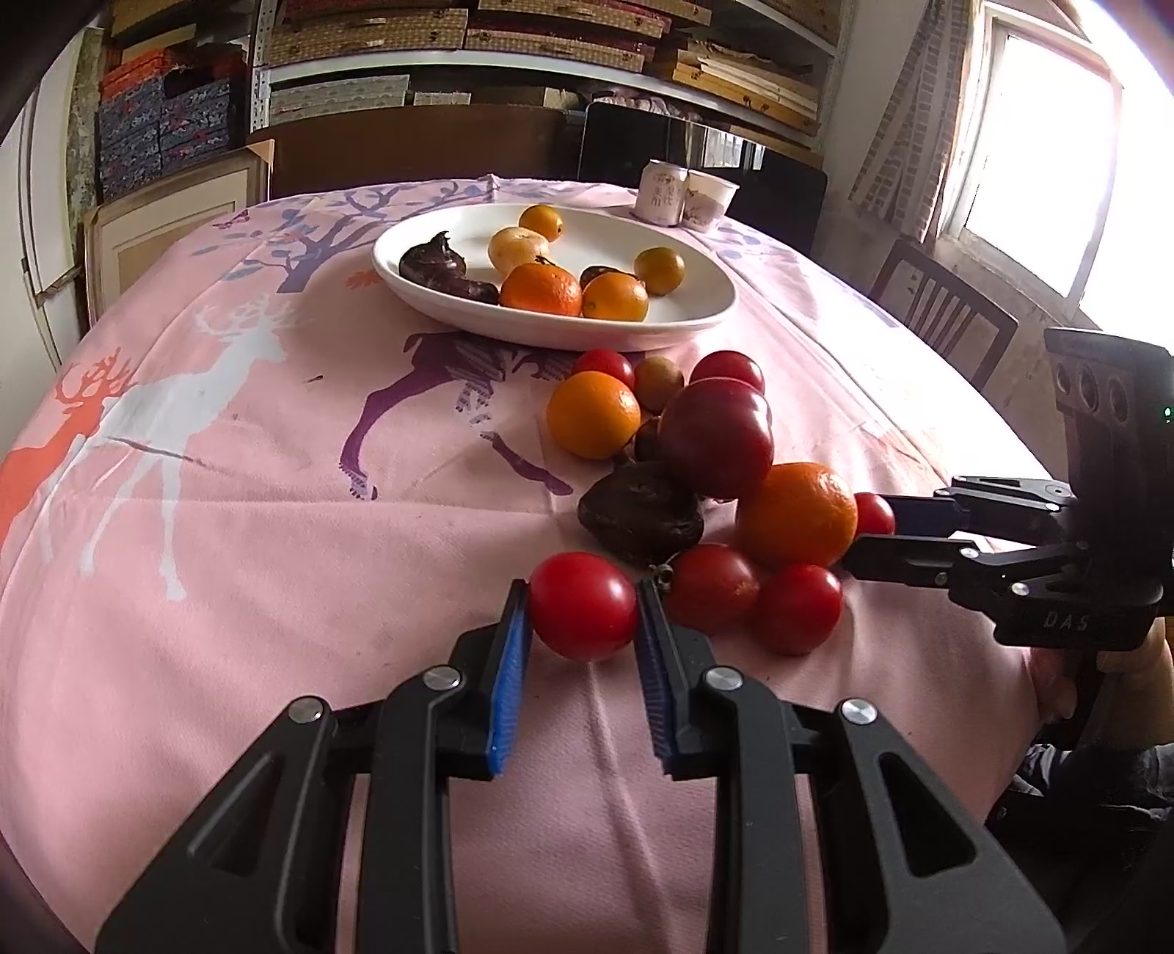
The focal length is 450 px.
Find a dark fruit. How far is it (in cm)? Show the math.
Location: (715, 428)
Edges: (710, 379), (721, 499)
Span in the image = √((721 - 710)² + (499 - 379)²) = 121 px
True span ≈ 3.9 cm
Distance = focal length × true span / span in the image = 450 × 3.9 / 121 = 14.5 cm
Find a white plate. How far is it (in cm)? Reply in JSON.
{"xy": [613, 236], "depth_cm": 37.0}
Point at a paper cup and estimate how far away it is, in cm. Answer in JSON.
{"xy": [706, 194], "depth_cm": 50.9}
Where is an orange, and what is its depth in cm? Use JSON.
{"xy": [800, 518], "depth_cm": 13.6}
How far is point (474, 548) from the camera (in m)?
0.149
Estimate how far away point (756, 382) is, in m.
0.202
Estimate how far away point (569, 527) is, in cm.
16.2
